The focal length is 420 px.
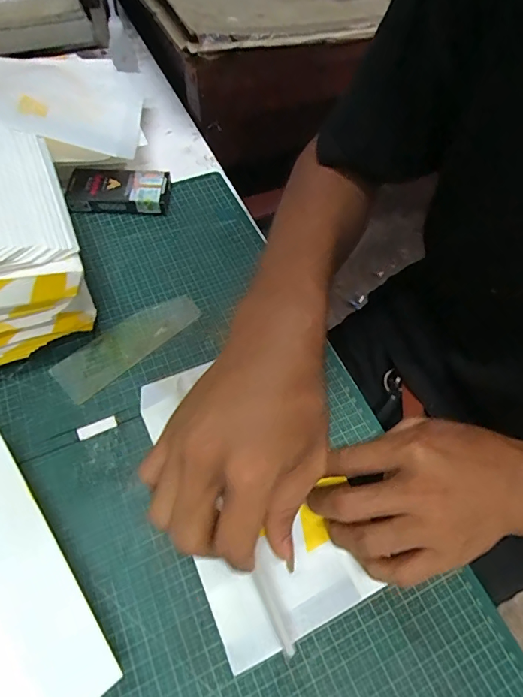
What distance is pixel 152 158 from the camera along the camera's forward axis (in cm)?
46.0

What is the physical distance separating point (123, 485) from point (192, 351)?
11.4 cm

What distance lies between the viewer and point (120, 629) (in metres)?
0.25

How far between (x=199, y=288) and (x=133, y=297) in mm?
59

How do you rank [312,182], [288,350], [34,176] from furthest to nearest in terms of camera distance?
[34,176]
[312,182]
[288,350]

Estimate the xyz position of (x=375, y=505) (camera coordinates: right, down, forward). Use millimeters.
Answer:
(64, 88, 238)

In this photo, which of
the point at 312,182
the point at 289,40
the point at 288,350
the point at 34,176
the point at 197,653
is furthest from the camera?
the point at 289,40

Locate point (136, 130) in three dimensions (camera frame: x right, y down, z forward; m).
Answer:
(-0.135, -0.236, 0.453)

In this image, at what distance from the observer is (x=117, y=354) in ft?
1.12

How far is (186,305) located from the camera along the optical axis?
371mm

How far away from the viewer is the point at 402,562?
240 mm

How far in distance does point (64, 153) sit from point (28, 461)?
281 mm

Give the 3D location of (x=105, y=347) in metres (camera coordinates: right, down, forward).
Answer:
(-0.127, -0.001, 0.344)

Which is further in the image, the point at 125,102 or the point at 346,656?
the point at 125,102

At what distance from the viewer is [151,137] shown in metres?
0.49

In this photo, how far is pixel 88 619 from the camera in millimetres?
231

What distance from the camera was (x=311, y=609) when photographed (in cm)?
25.9

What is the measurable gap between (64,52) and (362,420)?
578 millimetres

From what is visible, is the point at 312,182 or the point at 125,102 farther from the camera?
the point at 125,102

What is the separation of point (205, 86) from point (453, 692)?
559 mm

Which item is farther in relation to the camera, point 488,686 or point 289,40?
point 289,40

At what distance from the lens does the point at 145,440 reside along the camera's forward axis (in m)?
0.31

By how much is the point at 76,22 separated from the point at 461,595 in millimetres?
722
